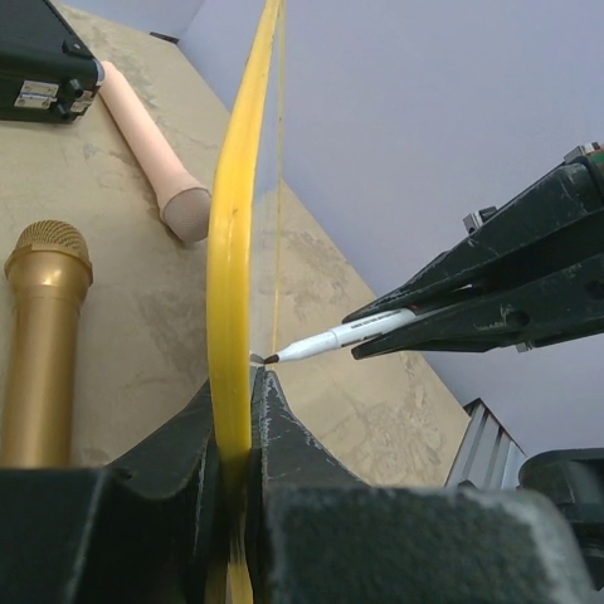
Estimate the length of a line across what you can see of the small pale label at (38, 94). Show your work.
True span ≈ 3.0 cm
Endpoints: (18, 93), (56, 96)
Apparent span = √((56 − 18)² + (96 − 93)²) = 38 px
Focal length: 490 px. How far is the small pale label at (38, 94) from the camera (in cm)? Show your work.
Depth = focal length × true span ÷ apparent span = 490 × 3.0 ÷ 38 = 38.7 cm
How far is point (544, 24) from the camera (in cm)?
55.1
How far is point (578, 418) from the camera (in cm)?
61.6
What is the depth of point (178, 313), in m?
0.390
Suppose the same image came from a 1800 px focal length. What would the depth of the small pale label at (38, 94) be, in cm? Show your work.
Depth = focal length × true span ÷ apparent span = 1800 × 3.0 ÷ 38 = 142.1 cm
